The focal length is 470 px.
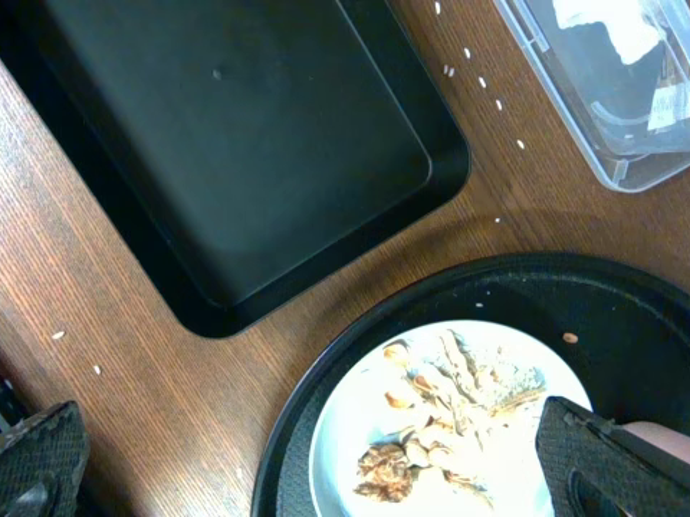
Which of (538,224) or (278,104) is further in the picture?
(538,224)

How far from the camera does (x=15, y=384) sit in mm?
285

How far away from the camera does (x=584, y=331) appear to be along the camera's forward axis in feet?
1.05

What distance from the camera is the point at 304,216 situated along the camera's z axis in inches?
11.54

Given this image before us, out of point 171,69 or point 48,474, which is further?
point 171,69

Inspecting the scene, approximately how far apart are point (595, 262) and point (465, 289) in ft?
0.28

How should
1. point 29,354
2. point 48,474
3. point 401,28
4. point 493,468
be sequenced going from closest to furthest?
point 48,474, point 401,28, point 29,354, point 493,468

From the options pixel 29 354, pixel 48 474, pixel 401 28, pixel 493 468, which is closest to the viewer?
pixel 48 474

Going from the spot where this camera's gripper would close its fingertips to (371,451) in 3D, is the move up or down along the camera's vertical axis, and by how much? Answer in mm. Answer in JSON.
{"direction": "down", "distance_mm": 91}

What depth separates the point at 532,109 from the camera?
0.998ft

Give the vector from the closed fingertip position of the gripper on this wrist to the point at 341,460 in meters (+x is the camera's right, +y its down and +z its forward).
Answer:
(0.004, 0.098, 0.210)

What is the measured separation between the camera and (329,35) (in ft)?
0.93

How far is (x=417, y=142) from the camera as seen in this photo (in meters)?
0.30

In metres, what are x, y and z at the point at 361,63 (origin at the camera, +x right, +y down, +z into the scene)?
(0.010, -0.119, 0.287)

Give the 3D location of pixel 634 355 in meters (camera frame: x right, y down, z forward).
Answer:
(0.196, 0.066, 0.327)

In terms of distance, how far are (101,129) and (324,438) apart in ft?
0.78

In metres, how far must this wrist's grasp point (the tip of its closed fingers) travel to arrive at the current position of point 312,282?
0.19

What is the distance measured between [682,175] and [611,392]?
6.01 inches

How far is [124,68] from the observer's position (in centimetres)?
27.1

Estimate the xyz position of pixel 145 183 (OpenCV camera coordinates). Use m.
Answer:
(-0.122, -0.046, 0.279)

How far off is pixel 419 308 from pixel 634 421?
174mm

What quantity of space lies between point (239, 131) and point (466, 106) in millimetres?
143

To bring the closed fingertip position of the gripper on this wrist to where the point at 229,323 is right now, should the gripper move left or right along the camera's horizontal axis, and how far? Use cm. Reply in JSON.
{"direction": "left", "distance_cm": 6.5}

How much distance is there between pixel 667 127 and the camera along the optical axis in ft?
0.92

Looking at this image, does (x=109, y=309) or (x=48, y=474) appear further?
(x=109, y=309)

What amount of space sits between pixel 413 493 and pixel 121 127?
11.85 inches

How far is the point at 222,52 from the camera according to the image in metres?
0.28
